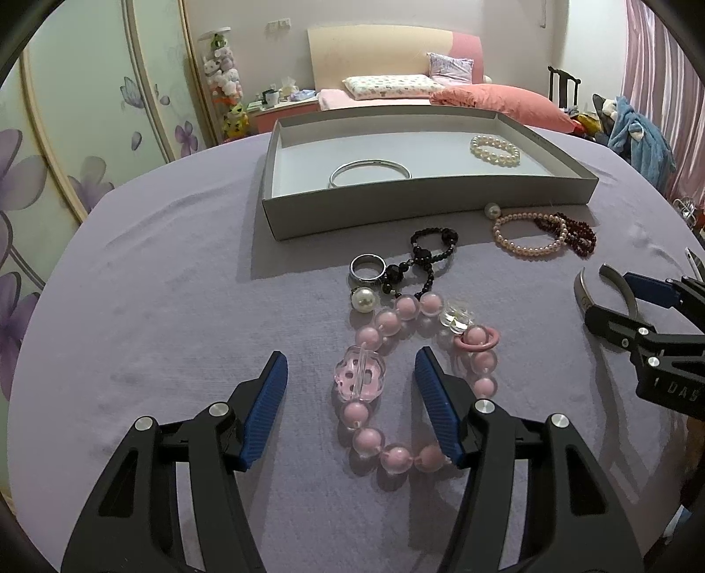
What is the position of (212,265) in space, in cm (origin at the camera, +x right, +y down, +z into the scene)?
(-9.8, -1.5, 17.3)

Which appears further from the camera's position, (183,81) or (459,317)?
(183,81)

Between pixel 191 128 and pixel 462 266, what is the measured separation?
1.941 meters

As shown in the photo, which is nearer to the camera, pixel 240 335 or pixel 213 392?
pixel 213 392

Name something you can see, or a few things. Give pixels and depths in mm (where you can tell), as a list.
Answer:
- silver ring [368,269]
- clear pink flower bead [359,373]
- black bead bracelet [430,251]
- pink bead bracelet [397,384]
- lilac-covered desk [154,309]: 152 mm
- large pearl [365,300]: 140 mm

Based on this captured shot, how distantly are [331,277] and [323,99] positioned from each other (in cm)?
185.4

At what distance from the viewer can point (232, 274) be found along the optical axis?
0.546 ft

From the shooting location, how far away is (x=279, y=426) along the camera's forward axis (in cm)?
10.6

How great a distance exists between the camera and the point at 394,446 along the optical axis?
0.324 feet

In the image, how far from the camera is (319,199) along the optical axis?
0.527 ft

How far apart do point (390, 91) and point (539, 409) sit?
6.127 feet

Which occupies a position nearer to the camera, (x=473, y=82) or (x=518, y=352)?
(x=518, y=352)

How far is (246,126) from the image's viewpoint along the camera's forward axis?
1.621m

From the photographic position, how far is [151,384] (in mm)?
118

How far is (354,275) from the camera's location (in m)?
0.154

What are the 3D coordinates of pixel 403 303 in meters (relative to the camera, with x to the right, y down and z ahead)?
(0.027, 0.009, 0.138)

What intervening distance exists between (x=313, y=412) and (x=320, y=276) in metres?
0.079

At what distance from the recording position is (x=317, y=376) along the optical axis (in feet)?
0.398
